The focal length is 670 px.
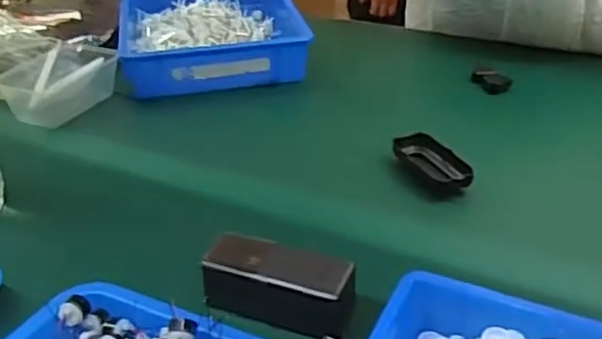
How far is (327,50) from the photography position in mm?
1161

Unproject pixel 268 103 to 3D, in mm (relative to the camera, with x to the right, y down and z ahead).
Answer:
(-54, -108, 1076)

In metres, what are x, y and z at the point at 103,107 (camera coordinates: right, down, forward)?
(-0.309, -0.098, 1.037)

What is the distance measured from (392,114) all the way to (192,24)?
383mm

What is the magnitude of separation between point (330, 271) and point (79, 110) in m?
0.586

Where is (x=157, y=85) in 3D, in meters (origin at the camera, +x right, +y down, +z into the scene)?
(-0.218, -0.127, 1.002)

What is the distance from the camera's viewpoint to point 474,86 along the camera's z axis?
1.013 metres

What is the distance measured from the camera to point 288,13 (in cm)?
116.0

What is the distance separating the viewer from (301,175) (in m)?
0.999

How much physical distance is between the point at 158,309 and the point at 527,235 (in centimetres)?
57.7

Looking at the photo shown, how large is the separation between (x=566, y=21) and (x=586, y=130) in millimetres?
210

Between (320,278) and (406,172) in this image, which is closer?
(320,278)

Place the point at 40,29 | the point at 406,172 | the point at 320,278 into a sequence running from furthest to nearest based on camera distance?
1. the point at 40,29
2. the point at 406,172
3. the point at 320,278

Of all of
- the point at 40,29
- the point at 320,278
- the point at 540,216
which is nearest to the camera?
the point at 320,278

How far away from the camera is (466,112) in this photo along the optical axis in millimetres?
997

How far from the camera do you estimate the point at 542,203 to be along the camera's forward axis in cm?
92.8

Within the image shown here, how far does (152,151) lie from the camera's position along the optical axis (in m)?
0.973

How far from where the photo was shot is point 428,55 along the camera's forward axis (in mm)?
1092

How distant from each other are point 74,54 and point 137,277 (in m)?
0.420

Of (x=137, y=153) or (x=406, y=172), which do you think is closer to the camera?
(x=406, y=172)

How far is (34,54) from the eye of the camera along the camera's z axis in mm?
1059

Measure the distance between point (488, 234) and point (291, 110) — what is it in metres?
0.355
